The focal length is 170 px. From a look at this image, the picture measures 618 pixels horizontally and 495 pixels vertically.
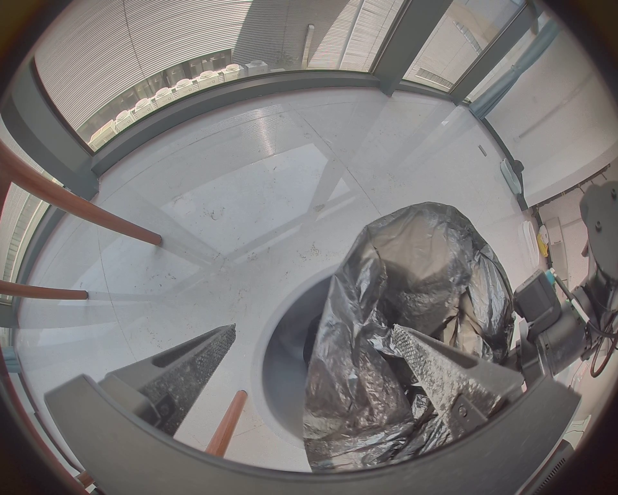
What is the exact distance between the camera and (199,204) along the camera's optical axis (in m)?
0.368

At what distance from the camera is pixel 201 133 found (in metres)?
0.408

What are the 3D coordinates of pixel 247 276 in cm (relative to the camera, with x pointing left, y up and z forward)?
(13.6, -6.4, 35.8)

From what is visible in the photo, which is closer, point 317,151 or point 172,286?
point 172,286

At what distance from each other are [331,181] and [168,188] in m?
0.458

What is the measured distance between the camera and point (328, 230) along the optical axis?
0.420m

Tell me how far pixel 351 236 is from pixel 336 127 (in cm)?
40.1

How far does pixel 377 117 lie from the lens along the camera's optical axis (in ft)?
1.907

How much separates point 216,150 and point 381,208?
0.516 metres

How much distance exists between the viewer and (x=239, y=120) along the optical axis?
441 mm

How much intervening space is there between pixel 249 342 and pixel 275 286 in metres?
0.138

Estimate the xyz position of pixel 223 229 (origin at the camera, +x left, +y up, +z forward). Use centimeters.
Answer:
(19.9, 4.3, 36.9)

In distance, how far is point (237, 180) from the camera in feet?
1.310

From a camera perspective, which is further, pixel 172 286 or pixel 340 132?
pixel 340 132

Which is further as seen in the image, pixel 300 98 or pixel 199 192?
pixel 300 98

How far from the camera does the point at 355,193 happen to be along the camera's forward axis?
1.509 feet

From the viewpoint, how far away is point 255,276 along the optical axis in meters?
0.362

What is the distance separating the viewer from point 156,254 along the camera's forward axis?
32.3 centimetres

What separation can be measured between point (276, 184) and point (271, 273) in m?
0.229

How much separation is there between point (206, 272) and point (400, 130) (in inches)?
35.86

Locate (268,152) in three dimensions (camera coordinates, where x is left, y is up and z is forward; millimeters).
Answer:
(115, 273, 434)
